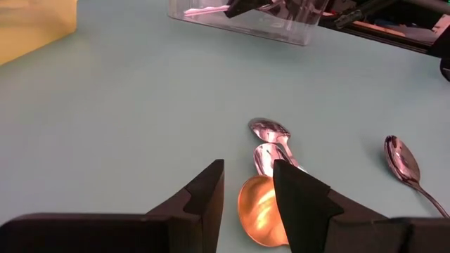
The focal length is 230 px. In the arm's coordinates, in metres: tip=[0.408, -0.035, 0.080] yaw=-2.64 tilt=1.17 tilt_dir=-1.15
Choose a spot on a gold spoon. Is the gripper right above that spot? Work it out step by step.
Gold spoon: at (260, 217)
Where the gripper would land: (220, 237)
Gap right in the picture ≈ 0.025 m
Gap up in the picture ≈ 0.007 m
Picture right, in the arm's axes = (cos(yaw), sin(yaw)) = (cos(-2.64), sin(-2.64)) = (-0.877, -0.481)
Picture up, in the arm's axes = (-sin(yaw), cos(yaw)) = (0.481, -0.877)
Move = gap right * picture right + gap up * picture up = 0.025 * (-0.877, -0.481) + 0.007 * (0.481, -0.877) = (-0.019, -0.018) m
Target = tip + move = (0.408, -0.035) + (-0.019, -0.018) = (0.389, -0.053) m
Length of the move = sqrt((-0.019)^2 + (-0.018)^2) = 0.026 m
Lined up (within 0.02 m)? 0.026 >= 0.02, so no
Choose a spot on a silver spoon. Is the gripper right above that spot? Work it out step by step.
Silver spoon: at (402, 162)
Where the gripper would land: (220, 237)
Gap right in the picture ≈ 0.184 m
Gap up in the picture ≈ 0.078 m
Picture right, in the arm's axes = (cos(yaw), sin(yaw)) = (cos(-2.64), sin(-2.64)) = (-0.877, -0.481)
Picture up, in the arm's axes = (-sin(yaw), cos(yaw)) = (0.481, -0.877)
Move = gap right * picture right + gap up * picture up = 0.184 * (-0.877, -0.481) + 0.078 * (0.481, -0.877) = (-0.124, -0.157) m
Target = tip + move = (0.408, -0.035) + (-0.124, -0.157) = (0.284, -0.192) m
Length of the move = sqrt((-0.124)^2 + (-0.157)^2) = 0.200 m
Lined up (within 0.02 m)? 0.200 >= 0.02, so no
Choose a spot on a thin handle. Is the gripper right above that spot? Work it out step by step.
Thin handle: at (418, 186)
Where the gripper would land: (220, 237)
Gap right in the picture ≈ 0.196 m
Gap up in the picture ≈ 0.058 m
Picture right, in the arm's axes = (cos(yaw), sin(yaw)) = (cos(-2.64), sin(-2.64)) = (-0.877, -0.481)
Picture up, in the arm's axes = (-sin(yaw), cos(yaw)) = (0.481, -0.877)
Move = gap right * picture right + gap up * picture up = 0.196 * (-0.877, -0.481) + 0.058 * (0.481, -0.877) = (-0.144, -0.145) m
Target = tip + move = (0.408, -0.035) + (-0.144, -0.145) = (0.264, -0.180) m
Length of the move = sqrt((-0.144)^2 + (-0.145)^2) = 0.204 m
Lined up (within 0.02 m)? 0.204 >= 0.02, so no
